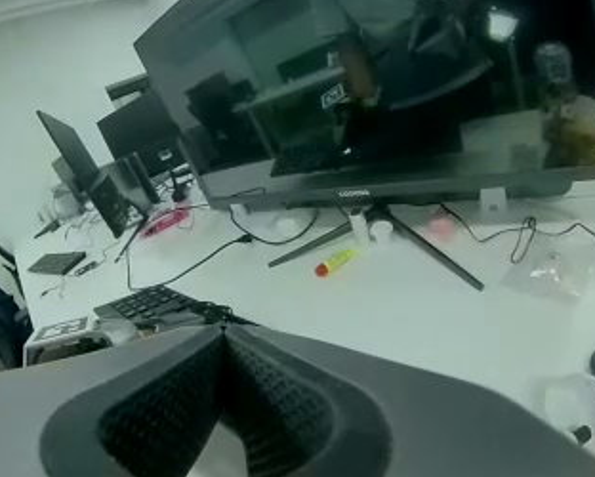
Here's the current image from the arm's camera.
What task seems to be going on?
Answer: Handling small items on a desk
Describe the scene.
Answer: A white desk holds a large dark monitor on splayed black legs, with keyboards, cables and small items scattered around it. More screens stand further back on the left near a pale wall. The dark gripper fills the bottom of the view.
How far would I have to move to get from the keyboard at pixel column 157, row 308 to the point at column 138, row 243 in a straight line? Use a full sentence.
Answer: The point at column 138, row 243 lies at a distance from the keyboard at pixel column 157, row 308 of about 549 mm.
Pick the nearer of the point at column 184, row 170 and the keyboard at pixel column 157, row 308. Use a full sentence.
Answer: In this photo, of the point at column 184, row 170 and the keyboard at pixel column 157, row 308, the one closer to the camera is the keyboard at pixel column 157, row 308.
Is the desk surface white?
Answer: Yes, the desk surface is white.
